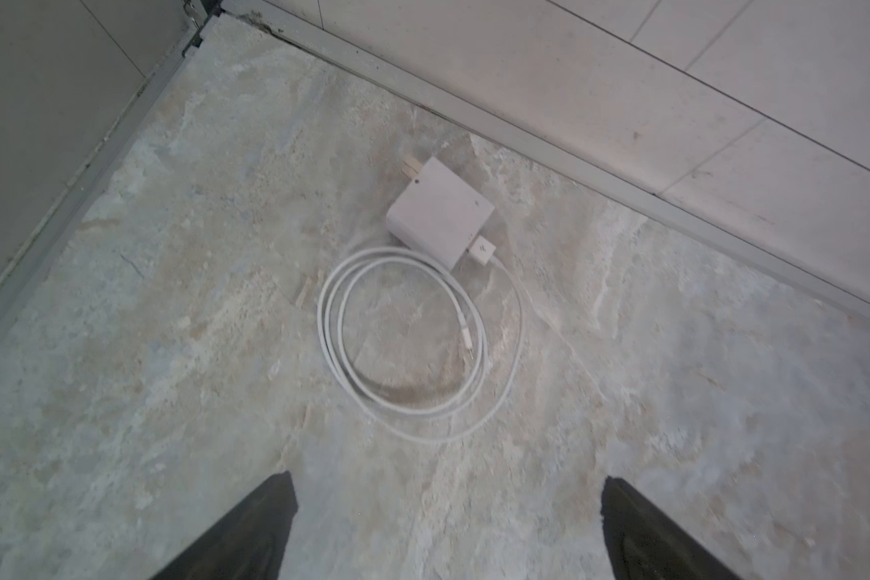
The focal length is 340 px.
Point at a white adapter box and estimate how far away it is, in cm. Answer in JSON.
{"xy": [438, 216], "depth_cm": 20.9}
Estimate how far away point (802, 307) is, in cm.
27.4
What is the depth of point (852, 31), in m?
0.165
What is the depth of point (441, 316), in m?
0.225
